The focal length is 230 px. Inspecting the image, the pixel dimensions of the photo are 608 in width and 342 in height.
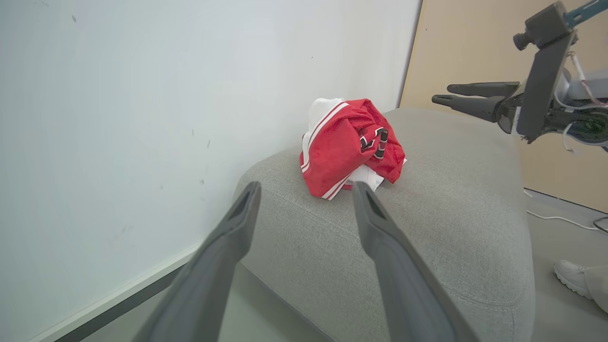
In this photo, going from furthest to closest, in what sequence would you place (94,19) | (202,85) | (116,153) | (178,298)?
(202,85) > (116,153) > (94,19) > (178,298)

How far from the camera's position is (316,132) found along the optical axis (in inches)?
14.87

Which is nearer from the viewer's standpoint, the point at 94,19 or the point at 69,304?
the point at 94,19

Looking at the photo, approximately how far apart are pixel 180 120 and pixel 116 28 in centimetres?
18.0

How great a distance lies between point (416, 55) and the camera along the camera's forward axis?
3.666 ft

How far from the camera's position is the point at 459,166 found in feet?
1.671

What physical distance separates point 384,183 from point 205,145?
415 mm

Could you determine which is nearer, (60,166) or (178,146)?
(60,166)

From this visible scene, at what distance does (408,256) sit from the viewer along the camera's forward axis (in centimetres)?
7.4

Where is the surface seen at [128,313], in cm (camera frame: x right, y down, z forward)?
(-41.4, 31.0, 50.6)

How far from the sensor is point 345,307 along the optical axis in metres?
0.364

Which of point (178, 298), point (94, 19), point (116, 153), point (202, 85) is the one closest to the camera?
point (178, 298)

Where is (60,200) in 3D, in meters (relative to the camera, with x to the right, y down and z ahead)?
(-0.416, 0.033, 0.362)

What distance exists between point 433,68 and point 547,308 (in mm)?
1045

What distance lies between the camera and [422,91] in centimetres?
116.2

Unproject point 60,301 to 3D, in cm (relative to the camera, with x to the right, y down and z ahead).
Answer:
(-47.7, 23.6, 40.5)

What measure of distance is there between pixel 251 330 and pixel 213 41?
641 millimetres

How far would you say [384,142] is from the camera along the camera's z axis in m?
0.368

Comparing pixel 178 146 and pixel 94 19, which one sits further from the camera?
pixel 178 146

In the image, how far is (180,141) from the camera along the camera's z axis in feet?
1.623

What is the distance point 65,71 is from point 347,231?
49.4cm

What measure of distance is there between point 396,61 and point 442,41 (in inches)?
8.97

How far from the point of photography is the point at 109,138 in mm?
392
